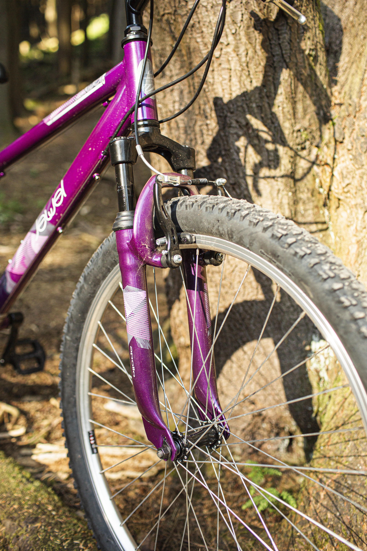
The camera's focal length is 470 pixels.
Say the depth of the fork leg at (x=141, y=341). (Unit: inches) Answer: 25 inches
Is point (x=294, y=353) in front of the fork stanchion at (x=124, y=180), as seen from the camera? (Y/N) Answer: N
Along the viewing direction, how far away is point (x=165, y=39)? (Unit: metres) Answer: 0.82 metres
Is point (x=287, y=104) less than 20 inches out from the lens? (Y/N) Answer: N
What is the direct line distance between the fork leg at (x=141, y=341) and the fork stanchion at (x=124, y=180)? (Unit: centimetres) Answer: 21 centimetres
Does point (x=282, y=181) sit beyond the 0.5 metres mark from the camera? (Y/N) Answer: Y
